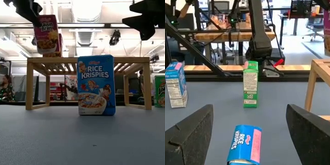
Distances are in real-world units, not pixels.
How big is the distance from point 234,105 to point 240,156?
0.321 meters

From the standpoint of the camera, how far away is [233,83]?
64.9cm

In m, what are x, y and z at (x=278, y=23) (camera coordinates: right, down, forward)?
(0.766, -1.471, 4.162)

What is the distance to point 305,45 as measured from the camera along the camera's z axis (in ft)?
13.038

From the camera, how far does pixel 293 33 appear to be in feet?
14.764

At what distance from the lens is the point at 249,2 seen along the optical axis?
1.905 feet

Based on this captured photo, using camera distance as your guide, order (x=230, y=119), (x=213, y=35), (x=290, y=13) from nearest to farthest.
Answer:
1. (x=230, y=119)
2. (x=213, y=35)
3. (x=290, y=13)

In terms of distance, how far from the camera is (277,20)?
413.5cm

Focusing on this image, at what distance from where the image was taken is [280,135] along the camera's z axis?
39.6 centimetres

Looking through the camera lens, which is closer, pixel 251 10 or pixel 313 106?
pixel 313 106

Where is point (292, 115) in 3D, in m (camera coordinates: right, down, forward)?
(0.026, 0.020, 0.099)

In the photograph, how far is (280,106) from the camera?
19.81 inches

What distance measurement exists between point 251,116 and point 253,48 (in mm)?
255

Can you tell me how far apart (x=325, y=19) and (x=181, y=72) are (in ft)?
1.257

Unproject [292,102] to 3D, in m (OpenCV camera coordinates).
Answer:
(0.139, 0.064, 0.524)

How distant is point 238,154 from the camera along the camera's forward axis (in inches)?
7.57

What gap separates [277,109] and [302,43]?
403.5 centimetres

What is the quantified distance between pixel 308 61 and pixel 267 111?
2902mm

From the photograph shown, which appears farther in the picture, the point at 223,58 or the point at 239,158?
the point at 223,58

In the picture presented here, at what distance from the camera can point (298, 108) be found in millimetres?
100

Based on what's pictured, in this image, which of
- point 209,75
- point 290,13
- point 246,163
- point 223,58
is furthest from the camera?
point 290,13

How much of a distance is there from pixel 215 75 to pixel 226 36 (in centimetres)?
102.1

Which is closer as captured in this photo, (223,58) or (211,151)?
(211,151)
